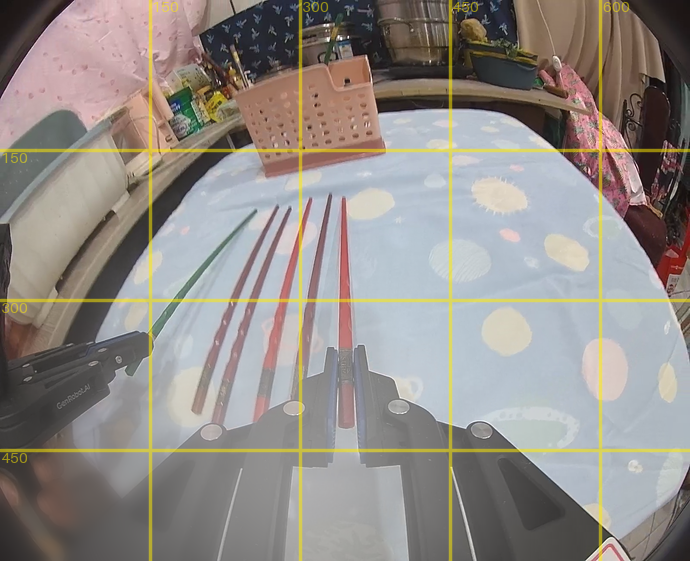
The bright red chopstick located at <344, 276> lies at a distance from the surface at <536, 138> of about 16.7 inches.
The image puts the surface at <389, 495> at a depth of 4.3 inches.
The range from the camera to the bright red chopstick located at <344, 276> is 7.9 inches.
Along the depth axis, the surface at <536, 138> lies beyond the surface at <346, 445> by 7.2 inches.
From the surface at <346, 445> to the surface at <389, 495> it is 1.5 inches.
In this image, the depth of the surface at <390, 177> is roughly 11.4 inches.
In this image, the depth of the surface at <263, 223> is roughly 11.3 inches.
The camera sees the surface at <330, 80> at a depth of 10.1 inches.
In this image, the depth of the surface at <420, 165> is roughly 11.6 inches.
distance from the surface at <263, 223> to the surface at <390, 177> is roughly 6.1 inches
